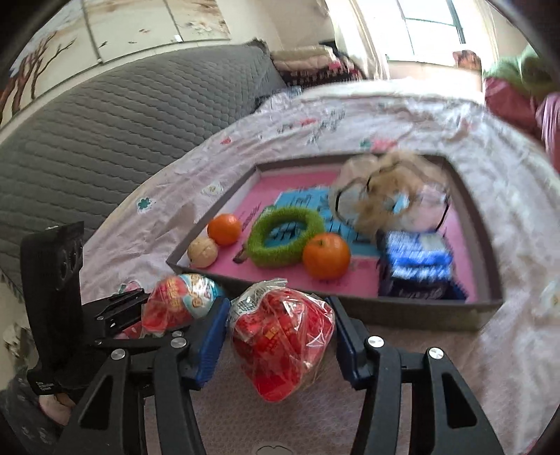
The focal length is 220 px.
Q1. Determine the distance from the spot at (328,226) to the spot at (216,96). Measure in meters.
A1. 1.091 m

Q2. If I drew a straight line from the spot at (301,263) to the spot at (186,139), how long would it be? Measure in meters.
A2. 0.874 m

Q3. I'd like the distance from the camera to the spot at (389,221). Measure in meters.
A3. 0.167 m

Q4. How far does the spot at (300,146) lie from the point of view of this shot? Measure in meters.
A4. 0.419 m

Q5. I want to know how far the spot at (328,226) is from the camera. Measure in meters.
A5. 0.216 m

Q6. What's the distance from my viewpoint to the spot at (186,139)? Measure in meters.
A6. 0.791 m

